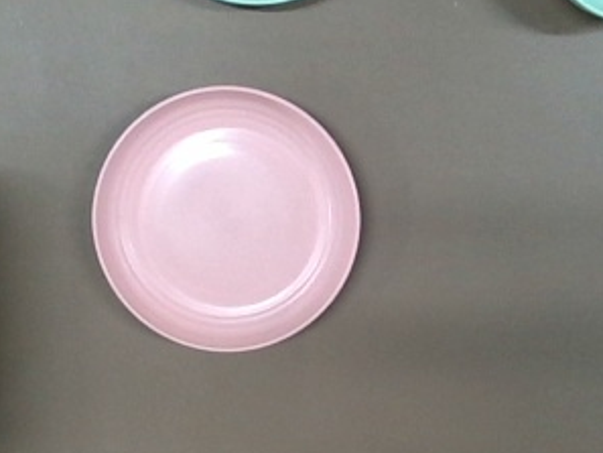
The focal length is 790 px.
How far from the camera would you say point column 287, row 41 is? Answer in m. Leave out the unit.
0.589
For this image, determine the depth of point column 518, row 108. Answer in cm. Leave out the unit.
60.2
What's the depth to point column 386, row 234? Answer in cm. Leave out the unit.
61.2
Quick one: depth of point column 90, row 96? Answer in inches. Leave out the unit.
23.2
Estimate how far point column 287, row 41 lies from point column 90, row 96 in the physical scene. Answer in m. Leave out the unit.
0.154
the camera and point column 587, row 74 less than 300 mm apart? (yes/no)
no
